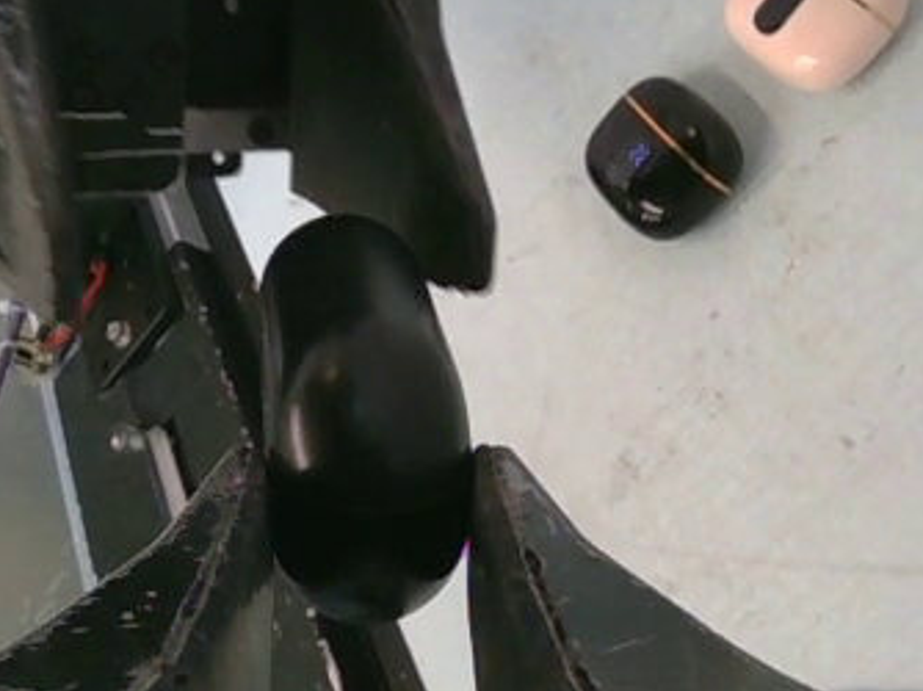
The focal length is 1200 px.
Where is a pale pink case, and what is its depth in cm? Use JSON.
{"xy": [819, 4], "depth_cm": 34.8}
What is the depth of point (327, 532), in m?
0.132
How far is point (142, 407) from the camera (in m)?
0.585
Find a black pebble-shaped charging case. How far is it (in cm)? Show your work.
Location: (360, 404)
Edges: (267, 424), (466, 414)
Apparent size = sqrt((466 - 267)^2 + (424 - 414)^2) = 199 px
Actual size ≈ 2.3 cm
Depth = focal length * actual size / apparent size = 1200 * 2.3 / 199 = 13.9 cm
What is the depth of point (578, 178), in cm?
42.7
